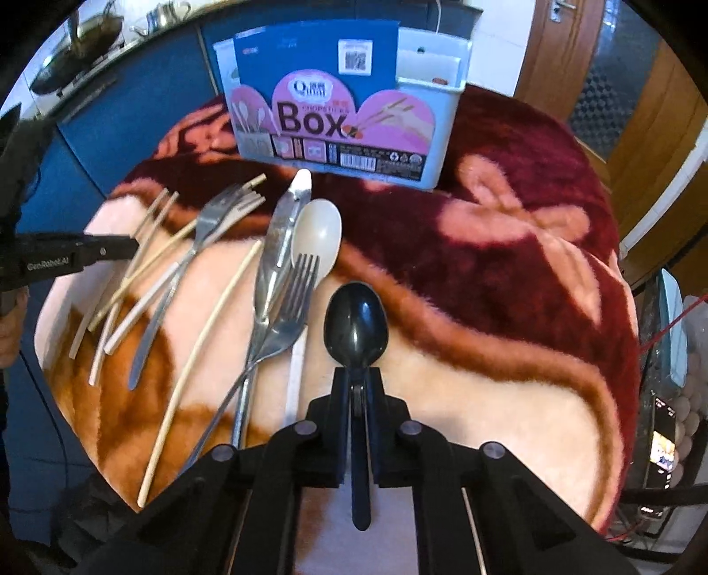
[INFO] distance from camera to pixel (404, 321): 0.139 m
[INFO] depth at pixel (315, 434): 0.074 m
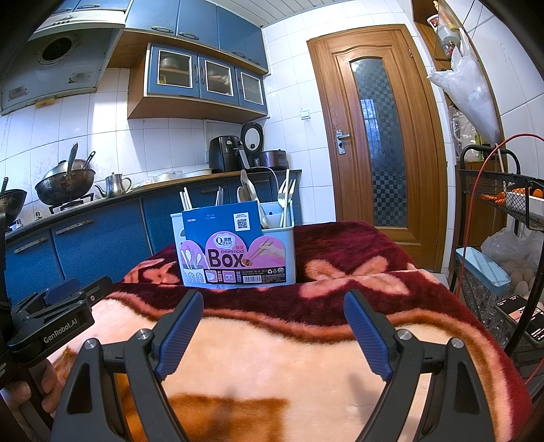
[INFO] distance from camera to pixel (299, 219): 1.667 m
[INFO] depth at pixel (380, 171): 1.258 m
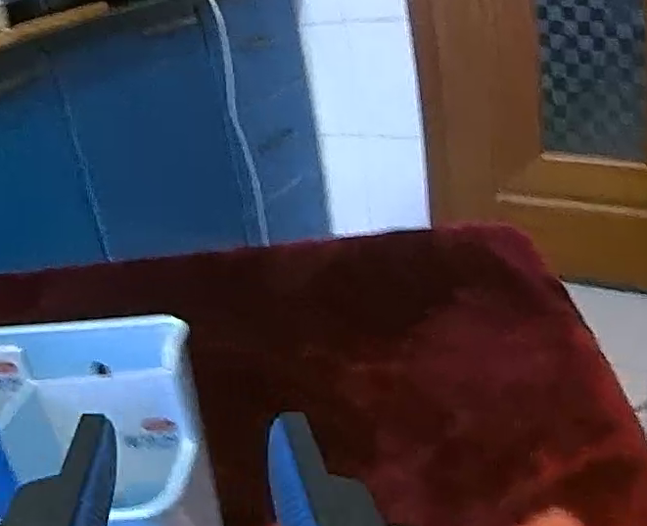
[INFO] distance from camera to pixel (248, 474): 0.273 m
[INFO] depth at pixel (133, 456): 0.218 m
